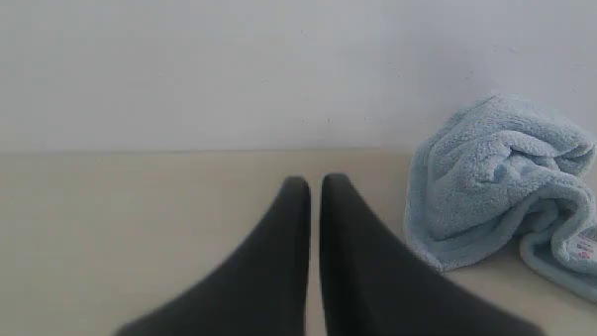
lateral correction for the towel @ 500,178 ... right
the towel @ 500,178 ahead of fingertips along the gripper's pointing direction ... 31.8 centimeters
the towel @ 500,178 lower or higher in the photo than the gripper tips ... higher
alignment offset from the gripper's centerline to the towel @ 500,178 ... right 17.8 centimeters, down 16.4 centimeters
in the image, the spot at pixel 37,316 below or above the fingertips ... below
